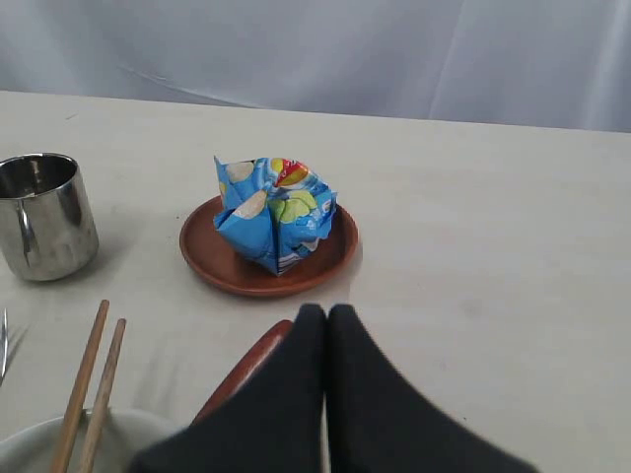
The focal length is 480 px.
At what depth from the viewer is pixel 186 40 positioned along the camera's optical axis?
0.883 meters

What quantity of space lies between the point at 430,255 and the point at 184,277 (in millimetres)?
212

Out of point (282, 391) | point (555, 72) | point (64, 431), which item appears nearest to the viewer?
point (282, 391)

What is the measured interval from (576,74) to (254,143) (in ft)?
1.787

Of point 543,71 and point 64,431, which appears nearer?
point 64,431

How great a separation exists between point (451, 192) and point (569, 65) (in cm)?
42.3

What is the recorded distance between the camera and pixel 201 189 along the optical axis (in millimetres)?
505

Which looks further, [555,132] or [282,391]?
[555,132]

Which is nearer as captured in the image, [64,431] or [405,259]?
[64,431]

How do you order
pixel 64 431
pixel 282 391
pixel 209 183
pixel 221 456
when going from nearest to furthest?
pixel 221 456 → pixel 282 391 → pixel 64 431 → pixel 209 183

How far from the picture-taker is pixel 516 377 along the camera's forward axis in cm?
32.6

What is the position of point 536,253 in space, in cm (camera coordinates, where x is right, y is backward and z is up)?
(20.0, -44.1, -3.2)

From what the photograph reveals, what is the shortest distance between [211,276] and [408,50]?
59.9 cm

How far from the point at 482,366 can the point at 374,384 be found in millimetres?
285

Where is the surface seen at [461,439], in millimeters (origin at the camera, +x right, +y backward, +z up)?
(19, -63, -29)

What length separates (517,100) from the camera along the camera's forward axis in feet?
2.715

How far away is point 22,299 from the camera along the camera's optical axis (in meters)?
0.362

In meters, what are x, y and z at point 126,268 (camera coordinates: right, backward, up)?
(-0.152, -0.396, -0.041)

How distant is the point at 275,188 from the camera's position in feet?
1.273

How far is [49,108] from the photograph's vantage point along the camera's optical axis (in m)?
0.657

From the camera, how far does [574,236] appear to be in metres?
0.467

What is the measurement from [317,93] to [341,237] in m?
0.521

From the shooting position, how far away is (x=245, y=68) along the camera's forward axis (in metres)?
0.892
